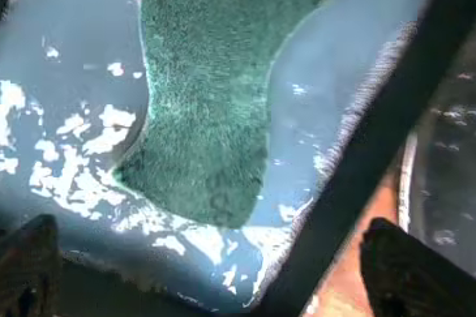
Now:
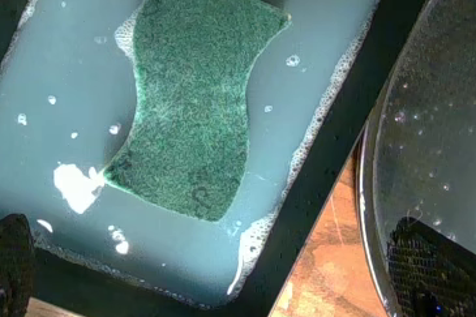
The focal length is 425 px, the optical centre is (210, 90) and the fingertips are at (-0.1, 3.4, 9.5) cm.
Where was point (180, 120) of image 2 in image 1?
[195, 118]
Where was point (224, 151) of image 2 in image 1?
[243, 150]
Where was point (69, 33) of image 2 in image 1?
[66, 10]
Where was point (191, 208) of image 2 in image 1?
[209, 217]
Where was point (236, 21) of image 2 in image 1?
[261, 0]
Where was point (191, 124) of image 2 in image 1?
[207, 123]
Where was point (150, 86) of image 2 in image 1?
[161, 78]
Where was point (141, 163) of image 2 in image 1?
[154, 164]
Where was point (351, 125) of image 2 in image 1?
[396, 126]
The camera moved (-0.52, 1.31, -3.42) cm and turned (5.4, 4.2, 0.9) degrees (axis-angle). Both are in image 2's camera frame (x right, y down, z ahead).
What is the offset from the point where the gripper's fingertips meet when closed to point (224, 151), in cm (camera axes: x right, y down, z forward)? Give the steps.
Same point in image 1: (243, 150)
Lens distortion: small
Corrected for the turn = (243, 150) rotated by (-5.4, -4.2, -0.9) degrees = (213, 191)
Parallax in y = 191 - 151 = 40 px
Pixels from centre = 191 - 90 = 101 px
Depth = (focal length * move down - pixels from centre * move ahead) / parallax = (425 * 1.31 - 101 * (-3.42)) / 40 = (556.75 - (-345.42)) / 40 = 902.17 / 40 = 22.6 cm
Right of the camera = (x - centre x) * depth / focal length = (224 - 210) * 22.6 / 425 = 0.7 cm
Down from the camera = (y - centre y) * depth / focal length = (151 - 90) * 22.6 / 425 = 3.2 cm
Offset = (right, down, depth) - fingertips = (0.7, 3.2, 22.6) - (-0.1, 3.4, 9.5) = (0.8, -0.2, 13.1) cm
Between the fingers? no
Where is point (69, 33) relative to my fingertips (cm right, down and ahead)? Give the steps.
Same point in image 1: (66, 10)
Lens distortion: small
Corrected for the turn = (66, 10) rotated by (-5.4, -4.2, -0.9) degrees = (32, 52)
Parallax in x = 32 - 69 = -37 px
Pixels from centre = 32 - 210 = -178 px
Depth = (focal length * move right - pixels from centre * move ahead) / parallax = (425 * (-0.52) - (-178) * (-3.42)) / (-37) = (-221 - 608.76) / (-37) = -829.76 / (-37) = 22.4 cm
Right of the camera = (x - centre x) * depth / focal length = (69 - 210) * 22.4 / 425 = -7.4 cm
Down from the camera = (y - centre y) * depth / focal length = (33 - 90) * 22.4 / 425 = -3.0 cm
Offset = (right, down, depth) - fingertips = (-7.4, -3.0, 22.4) - (-0.1, 3.4, 9.5) = (-7.3, -6.4, 12.9) cm
Between the fingers? no
